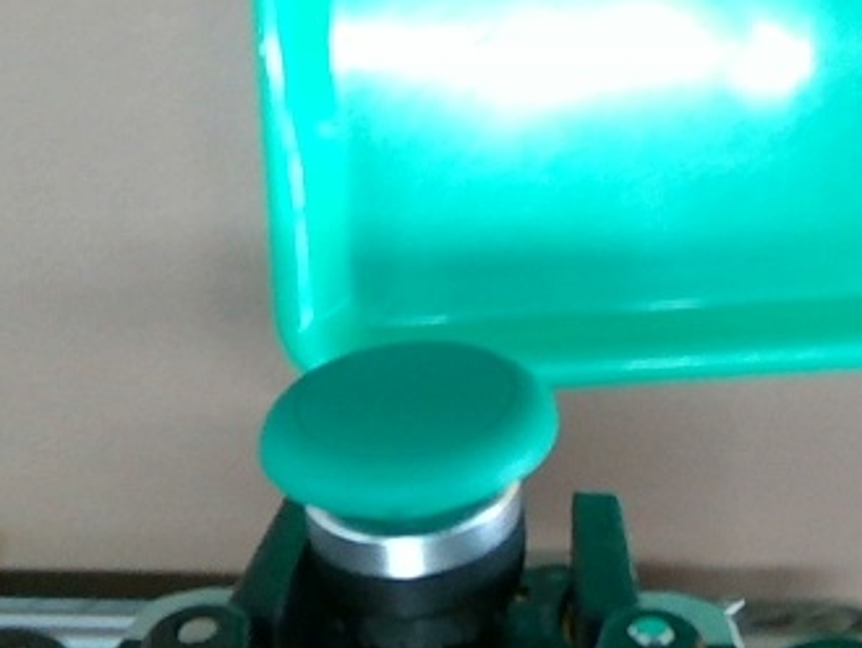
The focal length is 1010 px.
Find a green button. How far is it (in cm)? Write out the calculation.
Location: (403, 432)
Edges: (263, 449), (554, 420)
Apparent span = √((554 - 263)² + (449 - 420)²) = 292 px
Actual span ≈ 3.8 cm
Distance from the camera = focal length × actual span / apparent span = 1010 × 3.8 / 292 = 13.1 cm
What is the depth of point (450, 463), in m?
0.124
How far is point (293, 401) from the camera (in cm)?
14.1
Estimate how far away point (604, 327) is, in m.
0.340
